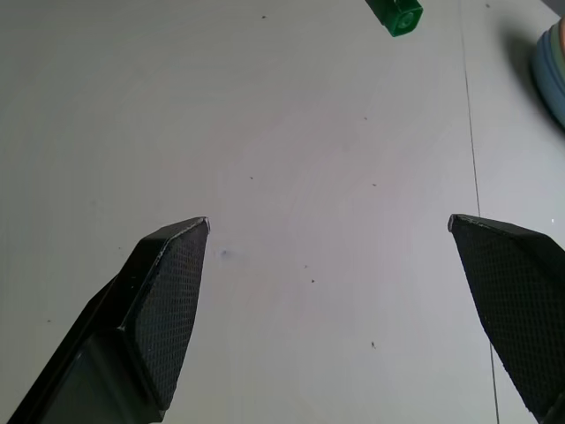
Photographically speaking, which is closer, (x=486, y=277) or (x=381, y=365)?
(x=486, y=277)

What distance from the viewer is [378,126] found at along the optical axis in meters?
0.272

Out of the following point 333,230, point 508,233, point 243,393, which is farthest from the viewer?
point 333,230

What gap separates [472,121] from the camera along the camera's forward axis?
13.13 inches

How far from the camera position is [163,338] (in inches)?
2.76

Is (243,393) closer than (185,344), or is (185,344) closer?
(185,344)

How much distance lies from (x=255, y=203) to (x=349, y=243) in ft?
0.209

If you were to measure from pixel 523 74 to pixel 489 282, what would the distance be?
1.496ft

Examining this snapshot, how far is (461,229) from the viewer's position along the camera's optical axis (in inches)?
3.87

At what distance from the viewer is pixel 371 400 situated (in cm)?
18.1

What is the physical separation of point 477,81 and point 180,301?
1.313 feet

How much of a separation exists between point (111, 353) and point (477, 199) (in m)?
0.311

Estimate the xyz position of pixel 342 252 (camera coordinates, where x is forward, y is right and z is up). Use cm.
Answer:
(21.1, 3.9, -2.4)

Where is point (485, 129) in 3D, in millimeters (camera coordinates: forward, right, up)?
(338, 204, 81)

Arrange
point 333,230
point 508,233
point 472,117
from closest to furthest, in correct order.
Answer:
point 508,233 → point 333,230 → point 472,117

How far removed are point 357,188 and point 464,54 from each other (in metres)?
0.254

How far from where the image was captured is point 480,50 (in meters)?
0.390

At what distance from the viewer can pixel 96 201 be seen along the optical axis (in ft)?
0.529

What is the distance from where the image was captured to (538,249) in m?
0.072

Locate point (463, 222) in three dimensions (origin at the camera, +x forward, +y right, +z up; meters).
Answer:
(0.096, 0.052, -0.003)

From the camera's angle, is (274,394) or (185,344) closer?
(185,344)

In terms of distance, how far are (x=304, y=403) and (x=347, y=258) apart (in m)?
0.083

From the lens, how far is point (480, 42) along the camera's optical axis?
39.6 cm
